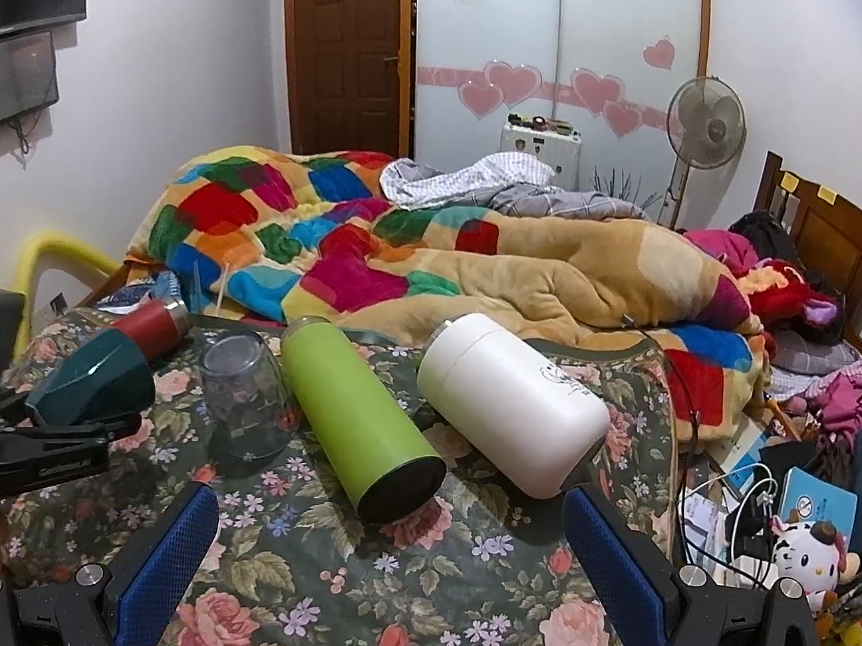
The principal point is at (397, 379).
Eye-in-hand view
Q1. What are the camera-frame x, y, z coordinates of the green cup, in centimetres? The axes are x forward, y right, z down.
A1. (23.4, 0.0, 5.4)

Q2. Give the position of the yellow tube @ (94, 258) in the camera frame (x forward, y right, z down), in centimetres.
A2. (118.8, -106.9, -41.9)

